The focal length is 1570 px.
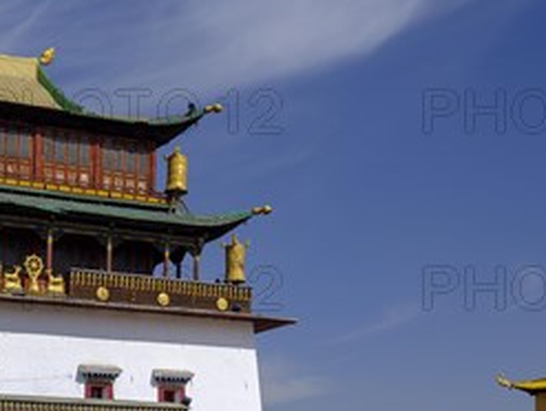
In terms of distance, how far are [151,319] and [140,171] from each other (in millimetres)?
6666

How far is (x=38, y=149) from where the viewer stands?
55.0 metres

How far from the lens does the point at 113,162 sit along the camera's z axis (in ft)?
186

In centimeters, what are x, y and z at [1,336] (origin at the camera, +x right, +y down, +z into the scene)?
(-874, 423, 5021)

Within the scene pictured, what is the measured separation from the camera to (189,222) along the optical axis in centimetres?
5501

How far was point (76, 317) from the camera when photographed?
51792 mm

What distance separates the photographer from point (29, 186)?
5408 cm

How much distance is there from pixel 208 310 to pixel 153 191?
5.85 meters

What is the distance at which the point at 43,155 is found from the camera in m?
55.1

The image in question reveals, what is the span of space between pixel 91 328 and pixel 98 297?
1060 millimetres

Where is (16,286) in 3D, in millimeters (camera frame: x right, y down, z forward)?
(-8292, 2609, 50563)

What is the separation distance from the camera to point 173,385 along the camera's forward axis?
173ft

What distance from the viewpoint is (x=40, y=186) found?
5438 cm

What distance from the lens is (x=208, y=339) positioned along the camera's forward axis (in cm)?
5396

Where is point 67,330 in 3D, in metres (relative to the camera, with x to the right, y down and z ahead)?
(-6.76, 4.11, 51.49)

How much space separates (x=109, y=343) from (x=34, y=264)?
12.0 feet
